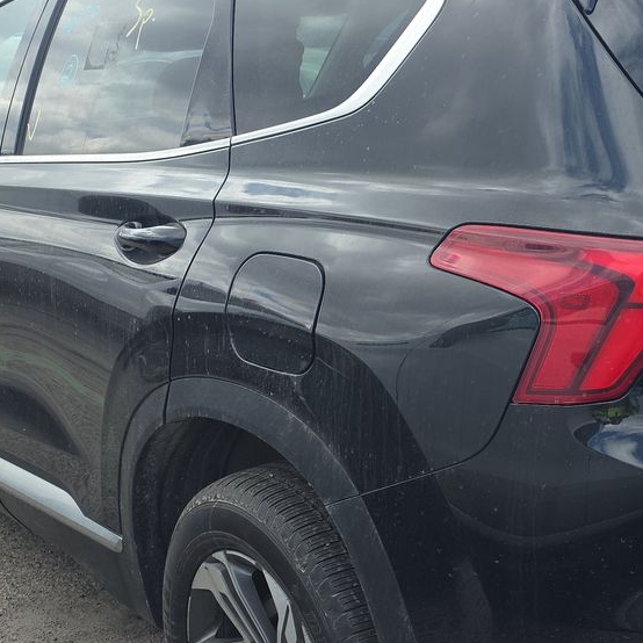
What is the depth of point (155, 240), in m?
2.00
